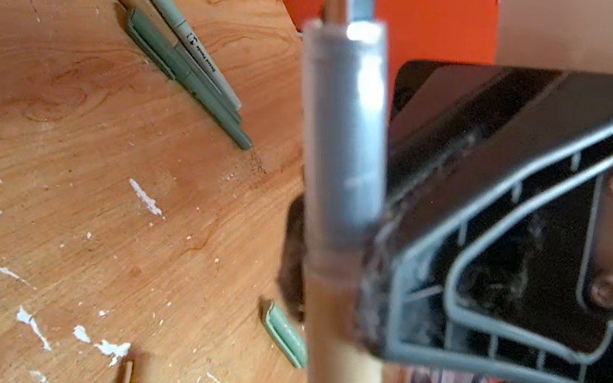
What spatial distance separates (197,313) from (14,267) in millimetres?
115

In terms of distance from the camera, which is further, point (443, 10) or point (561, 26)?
point (443, 10)

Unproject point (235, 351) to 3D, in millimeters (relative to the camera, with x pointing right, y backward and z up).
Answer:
(-46, -345, -99)

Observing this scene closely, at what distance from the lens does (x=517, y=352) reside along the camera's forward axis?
92 millimetres

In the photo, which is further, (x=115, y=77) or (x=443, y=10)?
(x=443, y=10)

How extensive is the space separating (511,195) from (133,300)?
9.99 inches

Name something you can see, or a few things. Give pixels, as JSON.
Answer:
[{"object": "beige pen", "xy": [341, 131]}]

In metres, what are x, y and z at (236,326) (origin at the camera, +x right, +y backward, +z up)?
(-0.047, -0.353, -0.086)

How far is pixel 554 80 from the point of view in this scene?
10.7 cm

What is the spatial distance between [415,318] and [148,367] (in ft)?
0.763

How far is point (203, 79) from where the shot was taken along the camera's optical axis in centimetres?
40.7

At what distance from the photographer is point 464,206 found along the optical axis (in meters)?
0.071

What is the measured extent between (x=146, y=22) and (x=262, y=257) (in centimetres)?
18.5

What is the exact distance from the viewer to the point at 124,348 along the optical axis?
0.276m

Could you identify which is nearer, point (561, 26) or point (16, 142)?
point (561, 26)

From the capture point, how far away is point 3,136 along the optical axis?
0.260 m

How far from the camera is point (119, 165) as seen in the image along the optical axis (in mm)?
317

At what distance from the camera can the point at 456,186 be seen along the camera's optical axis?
0.073 m
